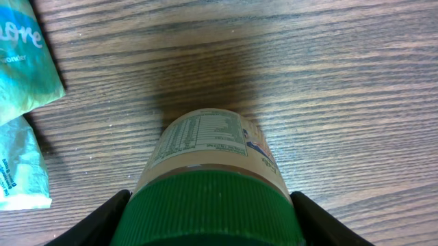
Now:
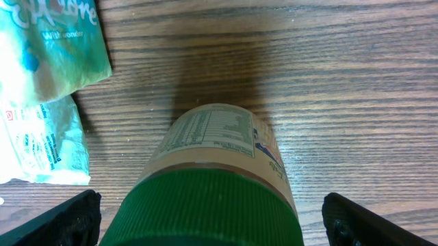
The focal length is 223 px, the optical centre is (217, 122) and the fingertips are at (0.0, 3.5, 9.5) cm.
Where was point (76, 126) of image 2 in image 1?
[32, 148]
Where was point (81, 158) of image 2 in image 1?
[39, 180]
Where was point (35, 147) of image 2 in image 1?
out of view
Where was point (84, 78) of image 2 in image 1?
[31, 100]
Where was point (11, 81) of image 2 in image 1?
out of view
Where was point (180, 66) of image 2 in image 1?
[133, 81]
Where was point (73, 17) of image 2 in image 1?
[13, 42]
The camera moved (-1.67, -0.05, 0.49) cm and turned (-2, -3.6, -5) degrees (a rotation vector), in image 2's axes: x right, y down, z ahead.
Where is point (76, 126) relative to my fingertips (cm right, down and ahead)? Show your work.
In image 1: (32, 148)
Lens distortion: small
Corrected for the turn = (32, 148) rotated by (2, 3.6, 5) degrees = (54, 124)
Shift in x = 54 − 76 = -22 px
Pixels from centre = 54 − 217 = -163 px
Depth = (focal length × move right − pixels from centre × move ahead) ÷ shift = (223 × (-1.67) − (-163) × 0.49) ÷ (-22) = (-372.41 − (-79.87)) ÷ (-22) = -292.54 ÷ (-22) = 13.3 cm
Right of the camera = (x − centre x) × depth ÷ focal length = (76 − 217) × 13.3 ÷ 223 = -8.4 cm
Down from the camera = (y − centre y) × depth ÷ focal length = (126 − 122) × 13.3 ÷ 223 = 0.2 cm
From the fingertips = (right, down, depth) − fingertips = (-8.4, 0.2, 13.3) − (0.0, 3.5, 9.5) = (-8.4, -3.3, 3.8) cm
Between the fingers? no
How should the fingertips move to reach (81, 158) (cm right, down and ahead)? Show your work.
In image 1: (39, 180)
Lens distortion: small
Corrected for the turn = (39, 180) rotated by (2, 3.6, 5) degrees = (58, 155)
Shift in x = 58 − 81 = -23 px
Pixels from centre = 58 − 217 = -159 px
Depth = (focal length × move right − pixels from centre × move ahead) ÷ shift = (223 × (-1.67) − (-159) × 0.49) ÷ (-23) = (-372.41 − (-77.91)) ÷ (-23) = -294.5 ÷ (-23) = 12.8 cm
Right of the camera = (x − centre x) × depth ÷ focal length = (81 − 217) × 12.8 ÷ 223 = -7.8 cm
Down from the camera = (y − centre y) × depth ÷ focal length = (158 − 122) × 12.8 ÷ 223 = 2.1 cm
From the fingertips = (right, down, depth) − fingertips = (-7.8, 2.1, 12.8) − (0.0, 3.5, 9.5) = (-7.8, -1.4, 3.3) cm
Between the fingers? no
